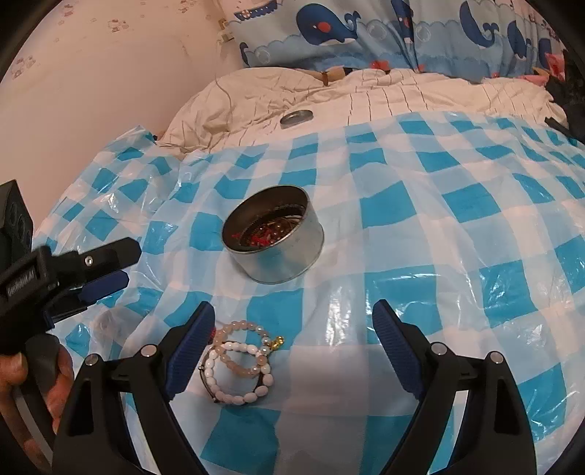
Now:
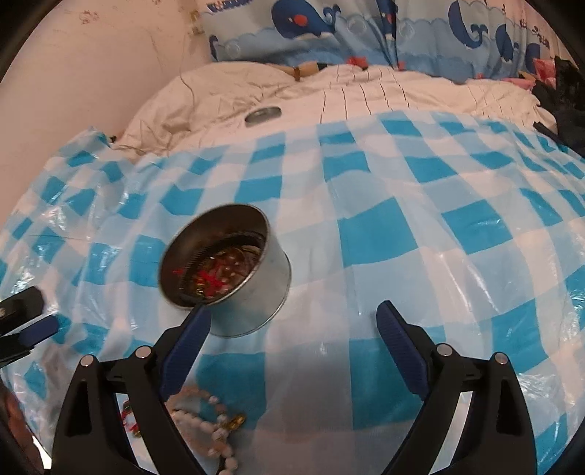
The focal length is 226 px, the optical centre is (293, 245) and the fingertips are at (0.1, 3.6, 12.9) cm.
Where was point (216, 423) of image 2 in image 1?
[259, 344]
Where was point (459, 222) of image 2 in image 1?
[455, 200]
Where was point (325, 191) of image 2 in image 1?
[350, 179]
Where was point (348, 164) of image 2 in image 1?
[369, 158]
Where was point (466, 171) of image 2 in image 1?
[467, 162]
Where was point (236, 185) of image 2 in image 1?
[278, 175]
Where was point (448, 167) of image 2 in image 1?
[453, 159]
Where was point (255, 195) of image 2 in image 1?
[294, 183]
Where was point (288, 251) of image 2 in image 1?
[322, 221]
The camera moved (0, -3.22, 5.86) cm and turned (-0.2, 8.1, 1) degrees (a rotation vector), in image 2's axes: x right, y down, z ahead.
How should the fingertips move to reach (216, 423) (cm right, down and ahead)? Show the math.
In image 1: (259, 344)
Lens distortion: too large to triangulate
Estimated depth ≈ 10.5 cm
Right of the camera ≈ -5.0 cm
Down from the camera ≈ 11.5 cm
Offset = (right, down, depth) - fingertips = (-5.0, 11.5, 10.5) - (0.1, 3.6, 12.9) = (-5.1, 7.9, -2.4) cm
Between the fingers? no
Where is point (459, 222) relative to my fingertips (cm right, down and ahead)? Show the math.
In image 1: (455, 200)
Lens distortion: too large to triangulate
Estimated depth ≈ 15.9 cm
Right of the camera ≈ 14.6 cm
Down from the camera ≈ -2.0 cm
Offset = (right, down, depth) - fingertips = (14.6, -2.0, 15.9) - (0.1, 3.6, 12.9) = (14.5, -5.6, 3.0) cm
Between the fingers? no
